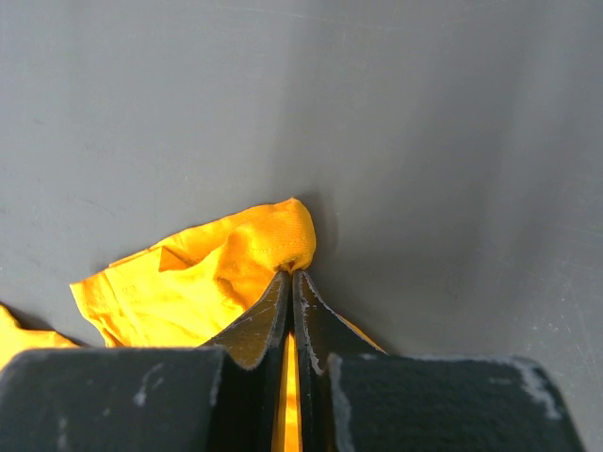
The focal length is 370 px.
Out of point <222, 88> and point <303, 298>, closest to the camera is point <303, 298>.
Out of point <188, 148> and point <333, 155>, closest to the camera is point <333, 155>.
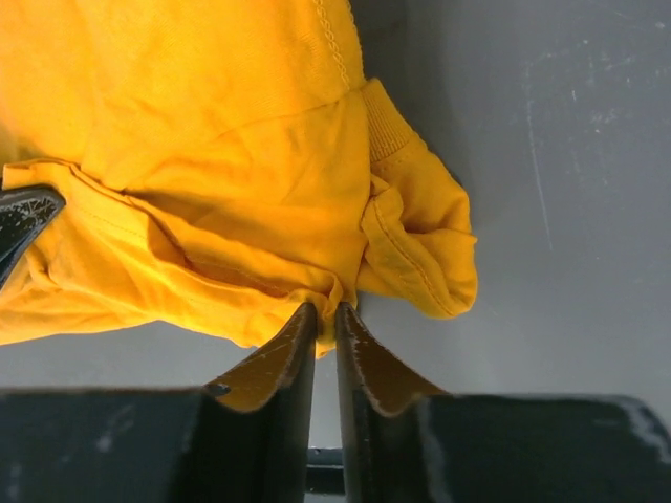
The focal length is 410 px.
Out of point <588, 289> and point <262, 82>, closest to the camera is point <262, 82>.
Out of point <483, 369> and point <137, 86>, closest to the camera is point <137, 86>.
